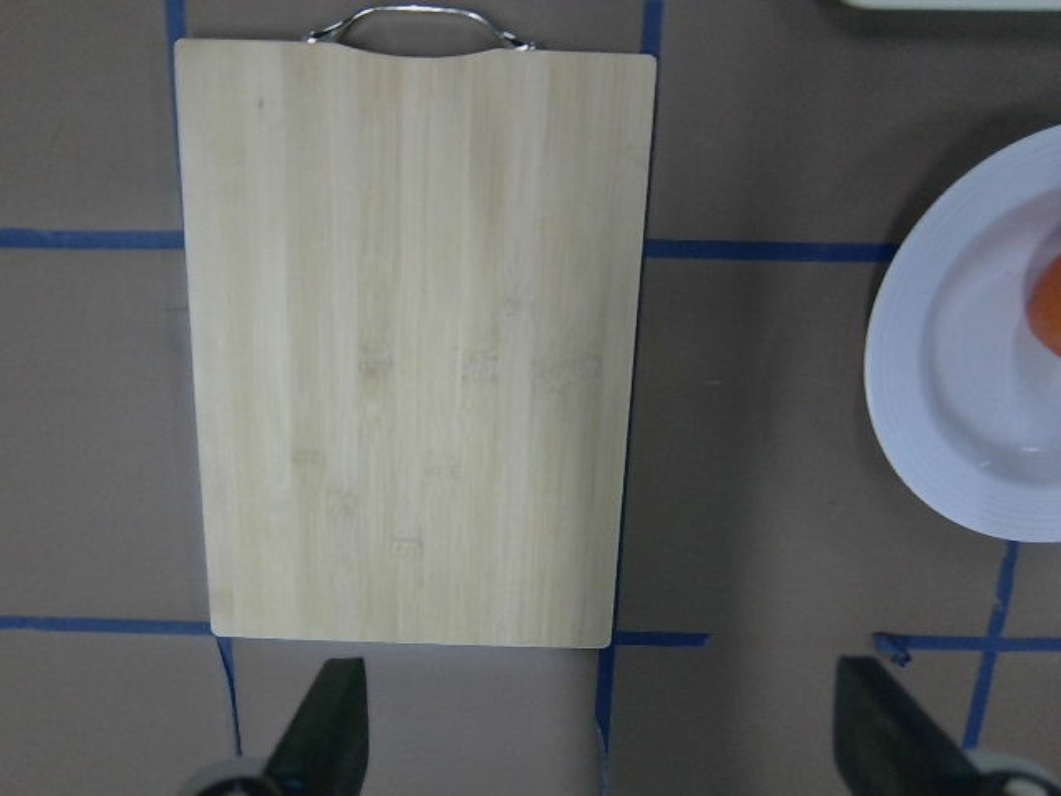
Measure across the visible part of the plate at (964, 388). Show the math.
Physical size ≈ 18.9 cm
Edge pixels: (963, 178), (963, 524)
Apparent size = 524 − 178 = 346 px
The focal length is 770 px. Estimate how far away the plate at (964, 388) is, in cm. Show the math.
Distance from the camera = focal length × physical size ÷ apparent size = 770 × 18.9 ÷ 346 = 42.1 cm
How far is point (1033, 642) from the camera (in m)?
0.483
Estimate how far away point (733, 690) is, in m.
0.491
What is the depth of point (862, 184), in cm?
40.9
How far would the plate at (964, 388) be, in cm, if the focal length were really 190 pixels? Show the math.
Distance from the camera = focal length × physical size ÷ apparent size = 190 × 18.9 ÷ 346 = 10.4 cm
